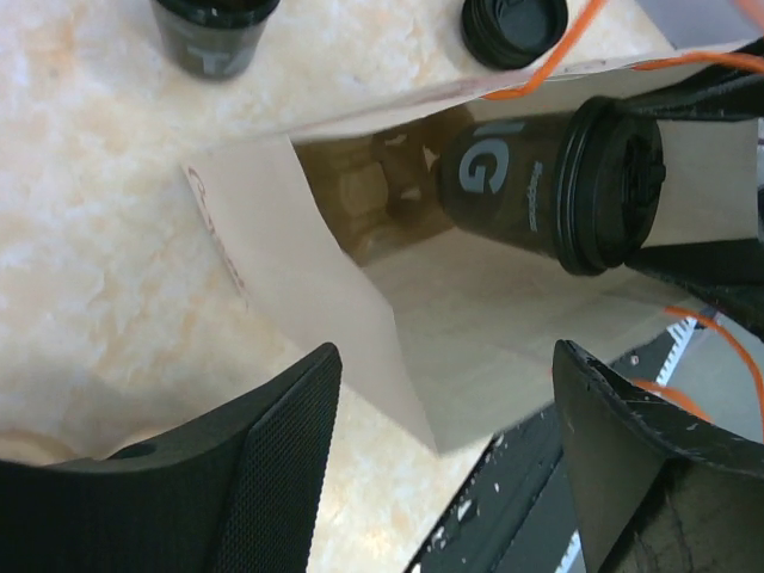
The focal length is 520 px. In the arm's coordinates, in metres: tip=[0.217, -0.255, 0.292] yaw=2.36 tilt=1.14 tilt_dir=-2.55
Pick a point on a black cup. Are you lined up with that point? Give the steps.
Black cup: pixel (552, 178)
Going straight down, the gripper lands at: (304, 386)
Gap right in the picture ≈ 0.068 m
Gap up in the picture ≈ 0.085 m
Picture right, in the arm's axes = (cos(yaw), sin(yaw)) = (cos(2.36), sin(2.36)) = (-0.710, 0.704)
Picture up, in the arm's axes = (-sin(yaw), cos(yaw)) = (-0.704, -0.710)
Move = gap right × picture right + gap up × picture up = 0.068 × (-0.710, 0.704) + 0.085 × (-0.704, -0.710) = (-0.108, -0.012) m
New position = tip + move = (0.217, -0.255) + (-0.108, -0.012) = (0.109, -0.267) m
Distance to move = √((-0.108)² + (-0.012)²) = 0.109 m
Lined up (within 0.02 m)? 0.109 ≥ 0.02, so no
